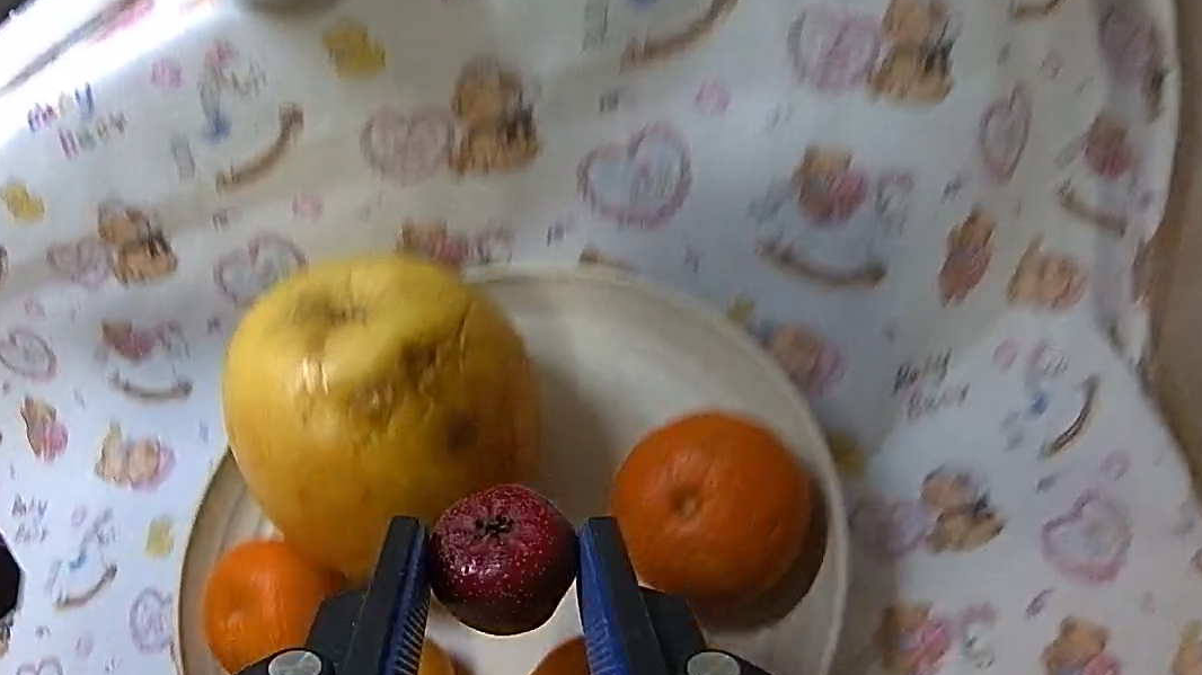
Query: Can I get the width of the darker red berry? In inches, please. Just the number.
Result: 1.0
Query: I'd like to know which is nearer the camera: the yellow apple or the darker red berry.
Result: darker red berry
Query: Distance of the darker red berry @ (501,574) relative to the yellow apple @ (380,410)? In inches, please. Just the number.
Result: 2.1
